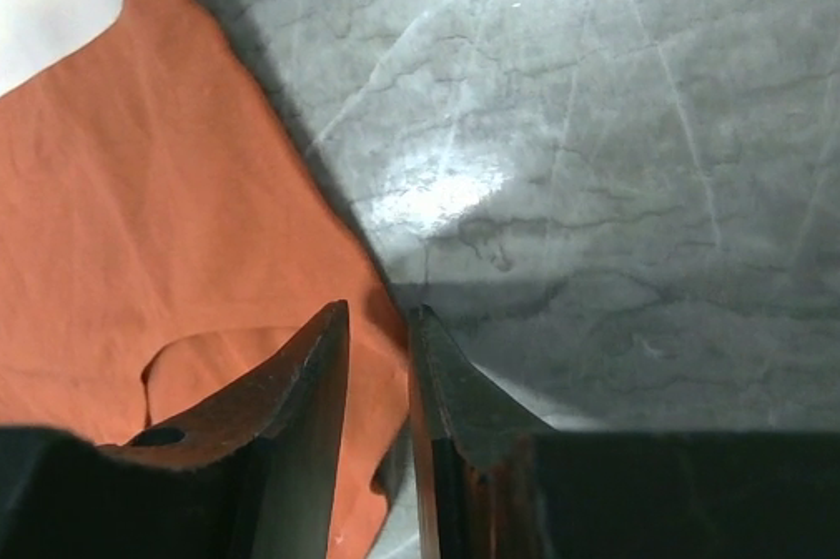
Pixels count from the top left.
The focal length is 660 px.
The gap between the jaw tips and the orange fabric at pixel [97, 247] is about 11.3 cm.
